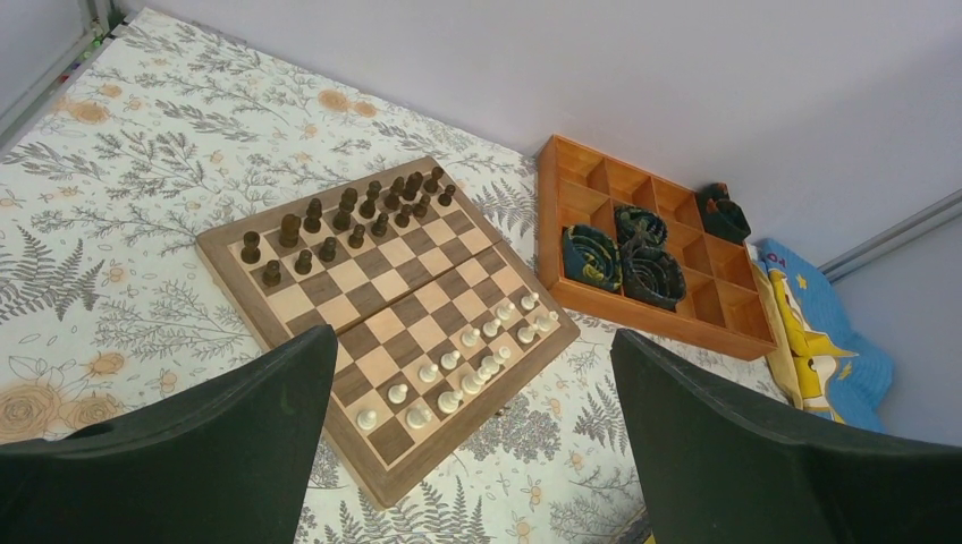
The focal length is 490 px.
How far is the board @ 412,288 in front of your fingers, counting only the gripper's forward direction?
About 230 millimeters.
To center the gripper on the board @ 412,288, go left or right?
Left.
